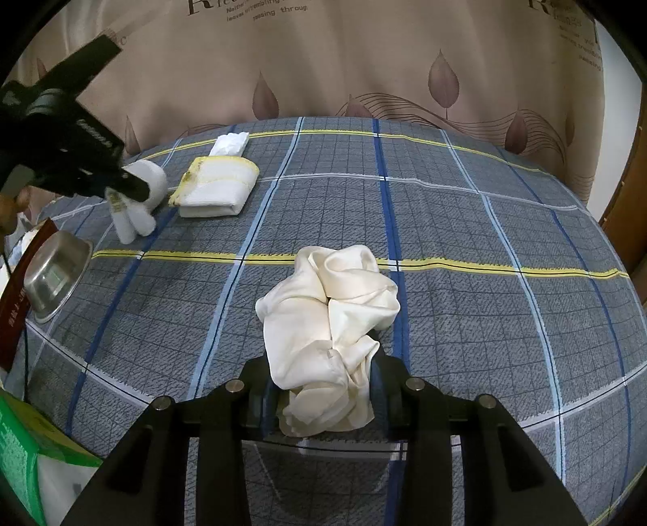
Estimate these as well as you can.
From the point at (409, 247), how far is the point at (356, 371) in centimeters? Round it.
Answer:
roughly 11 centimeters
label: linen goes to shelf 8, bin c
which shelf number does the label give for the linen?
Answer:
shelf 8
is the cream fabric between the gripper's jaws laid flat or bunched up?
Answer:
it's bunched up into a crumpled bundle.
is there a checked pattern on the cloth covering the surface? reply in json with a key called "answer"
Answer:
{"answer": "yes"}
what is distance of the point at (409, 247) to the camera
In centimeters, please. Round it.
Answer:
The depth is 17 centimeters.
Estimate the true distance between the cream cloth near (328, 320) and the point at (218, 150). In centimeters, please. Round it.
Answer:
Around 27 centimeters, point to point.
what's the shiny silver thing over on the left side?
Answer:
a metal bowl or cup
Compare the depth of the cream cloth near (328, 320) and the point at (205, 314). Which is farther?
Answer:
Looks like the point at (205, 314).
